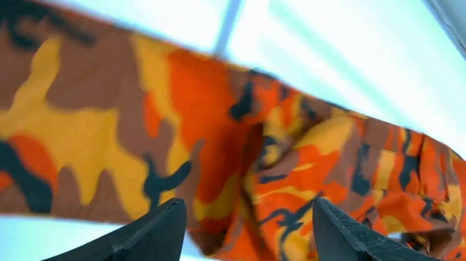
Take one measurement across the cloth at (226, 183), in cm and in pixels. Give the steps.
Actual size ≈ 21.3 cm
Opposite edges: (204, 256), (262, 73)
Size in the image = √((262 − 204)² + (256 − 73)²) = 192 px
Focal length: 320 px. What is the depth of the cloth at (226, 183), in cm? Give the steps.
Depth = focal length × actual size ÷ size in the image = 320 × 21.3 ÷ 192 = 35.5 cm
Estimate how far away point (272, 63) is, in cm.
37.4
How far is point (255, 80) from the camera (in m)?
0.36
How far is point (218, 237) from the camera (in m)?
0.36
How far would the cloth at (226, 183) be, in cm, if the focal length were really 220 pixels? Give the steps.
Depth = focal length × actual size ÷ size in the image = 220 × 21.3 ÷ 192 = 24.4 cm
